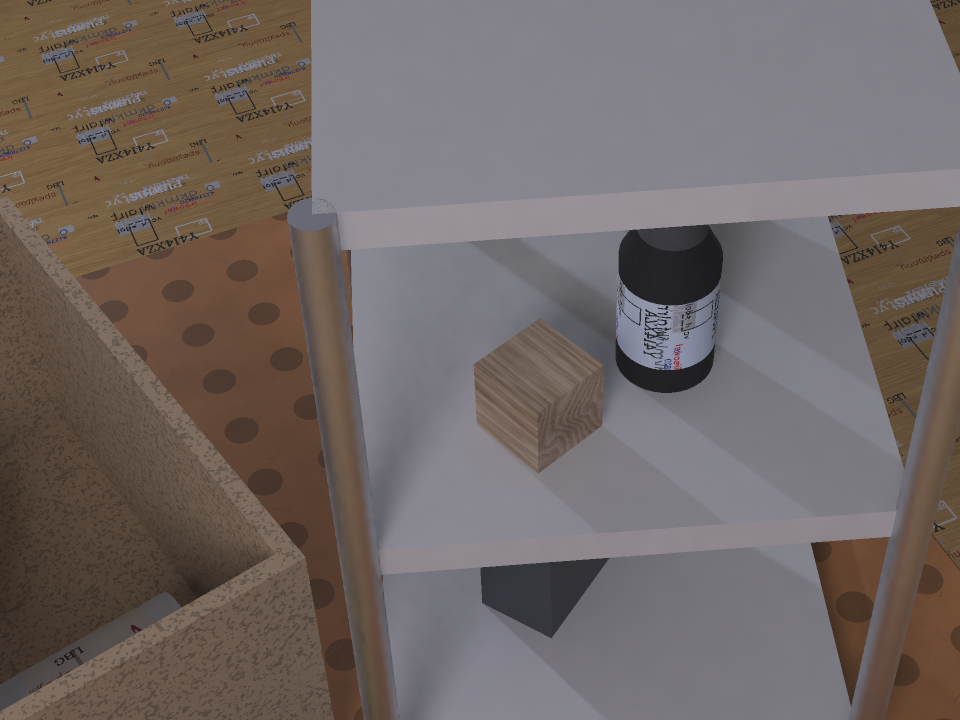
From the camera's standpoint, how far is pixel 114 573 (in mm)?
973

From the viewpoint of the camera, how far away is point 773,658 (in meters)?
0.904

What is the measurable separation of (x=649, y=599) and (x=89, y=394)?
0.320m

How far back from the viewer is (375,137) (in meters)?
0.616

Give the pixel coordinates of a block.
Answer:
(539,394)

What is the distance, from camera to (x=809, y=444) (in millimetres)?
758

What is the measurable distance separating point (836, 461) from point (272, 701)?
28.4 centimetres

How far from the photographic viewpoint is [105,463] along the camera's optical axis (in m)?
1.003

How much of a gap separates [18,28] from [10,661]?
1839 mm

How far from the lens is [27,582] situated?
38.22 inches

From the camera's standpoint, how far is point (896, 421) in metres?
2.023

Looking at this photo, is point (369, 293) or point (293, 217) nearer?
point (293, 217)

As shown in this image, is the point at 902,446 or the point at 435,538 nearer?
the point at 435,538

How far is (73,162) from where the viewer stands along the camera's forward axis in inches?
93.97

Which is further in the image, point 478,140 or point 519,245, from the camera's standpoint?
point 519,245

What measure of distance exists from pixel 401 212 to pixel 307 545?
428 mm

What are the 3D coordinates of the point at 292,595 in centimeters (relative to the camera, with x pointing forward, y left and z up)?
(78.0, 8.3, -10.4)

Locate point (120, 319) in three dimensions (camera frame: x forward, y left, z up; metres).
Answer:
(1.113, 0.227, 0.026)
